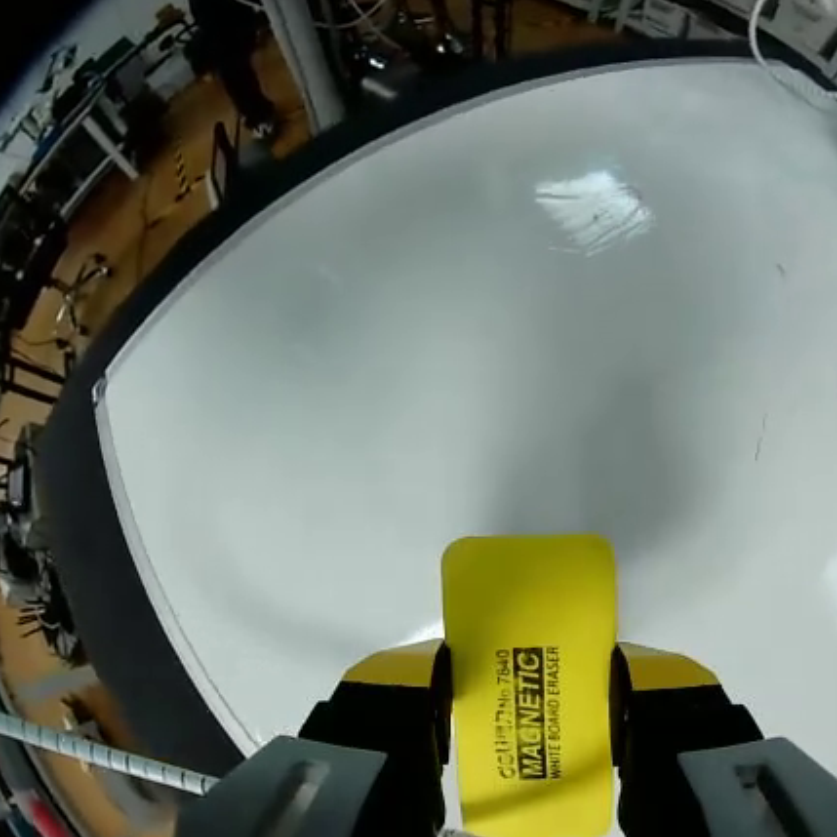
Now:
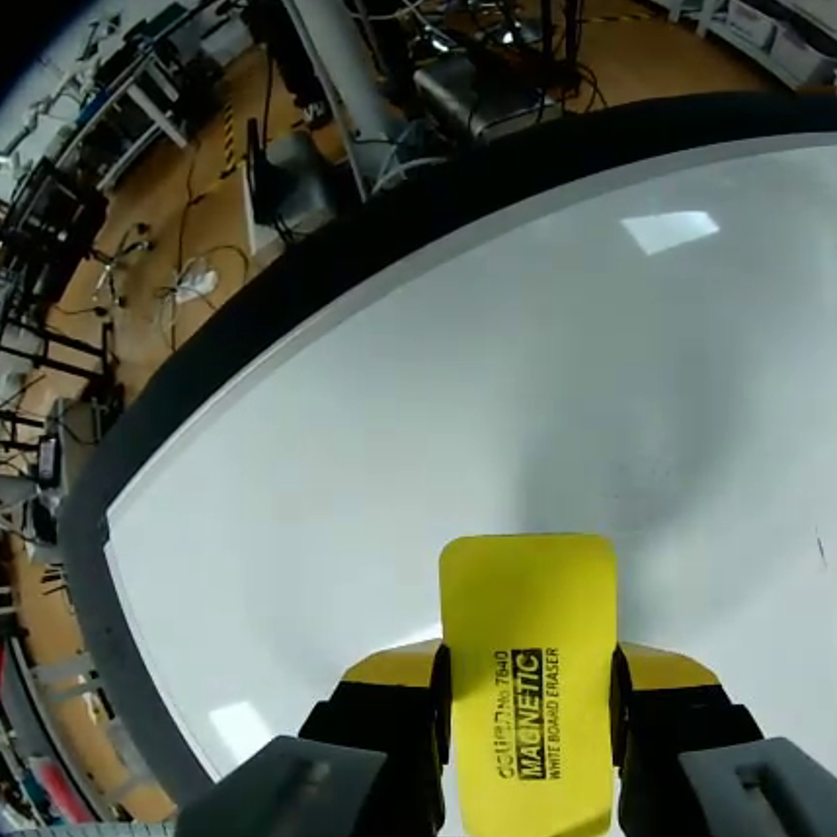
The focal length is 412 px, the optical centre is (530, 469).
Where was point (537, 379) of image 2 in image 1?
[534, 162]
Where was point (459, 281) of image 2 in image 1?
[468, 125]
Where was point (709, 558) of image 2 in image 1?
[690, 258]
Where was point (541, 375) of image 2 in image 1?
[536, 161]
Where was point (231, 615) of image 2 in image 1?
[243, 386]
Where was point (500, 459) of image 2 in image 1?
[514, 201]
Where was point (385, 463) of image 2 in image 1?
[421, 215]
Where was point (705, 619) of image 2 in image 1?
[704, 301]
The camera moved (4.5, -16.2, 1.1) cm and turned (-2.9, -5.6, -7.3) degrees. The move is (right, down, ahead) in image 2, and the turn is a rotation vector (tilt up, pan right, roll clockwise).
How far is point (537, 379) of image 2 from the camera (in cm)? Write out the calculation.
In image 1: (534, 162)
Lens distortion: too large to triangulate
Depth by eye: about 18.7 cm
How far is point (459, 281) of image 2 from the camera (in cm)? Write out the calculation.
In image 1: (468, 125)
Lens distortion: too large to triangulate
Depth by eye: about 19.2 cm
